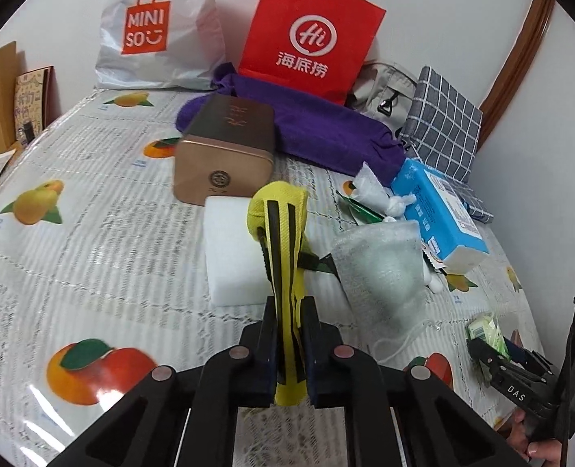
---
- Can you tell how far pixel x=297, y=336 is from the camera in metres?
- 0.096 m
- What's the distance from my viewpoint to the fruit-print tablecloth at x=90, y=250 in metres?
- 0.145 m
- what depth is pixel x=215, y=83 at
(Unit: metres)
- 0.356 m
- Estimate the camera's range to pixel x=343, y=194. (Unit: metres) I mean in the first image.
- 0.299 m
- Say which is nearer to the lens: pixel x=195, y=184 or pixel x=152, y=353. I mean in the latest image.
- pixel x=152, y=353
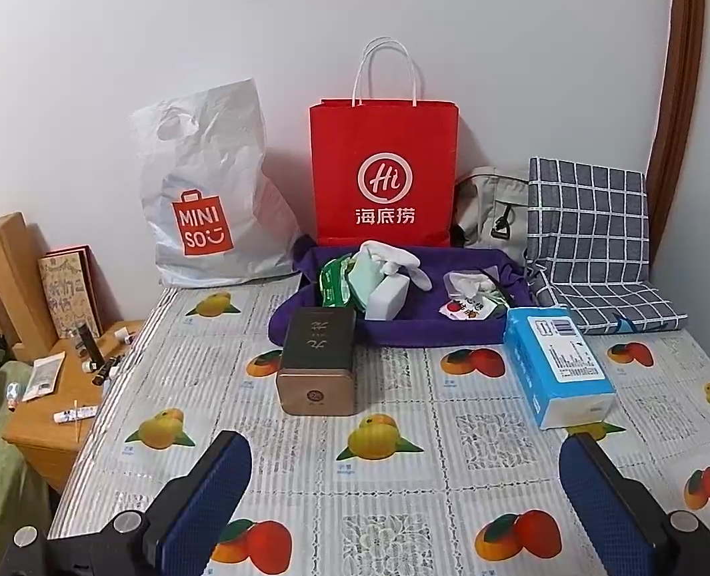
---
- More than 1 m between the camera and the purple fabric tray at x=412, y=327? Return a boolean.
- false
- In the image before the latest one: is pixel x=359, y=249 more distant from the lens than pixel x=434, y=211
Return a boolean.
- false
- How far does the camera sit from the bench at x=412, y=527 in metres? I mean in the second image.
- 0.318 m
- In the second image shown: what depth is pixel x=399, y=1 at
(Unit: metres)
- 0.578 m
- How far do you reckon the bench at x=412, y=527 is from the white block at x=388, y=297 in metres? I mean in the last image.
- 0.294 m
